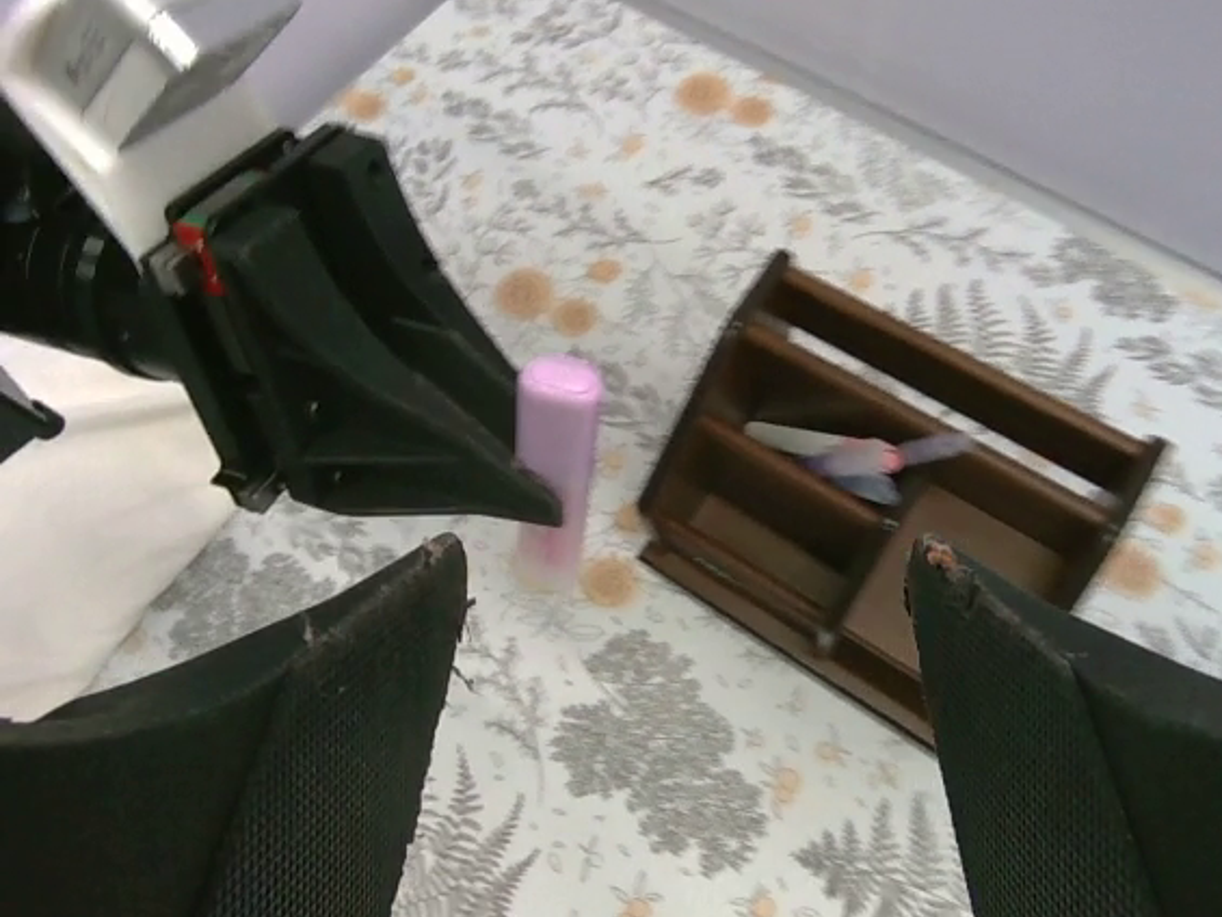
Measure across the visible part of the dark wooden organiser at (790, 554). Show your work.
True size ≈ 18.2 cm
Edge pixels: (684, 411), (1071, 605)
Size in the image = √((1071 − 684)² + (605 − 411)²) = 433 px
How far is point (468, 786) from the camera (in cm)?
44.4
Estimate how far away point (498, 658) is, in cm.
46.9
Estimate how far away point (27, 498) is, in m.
0.488
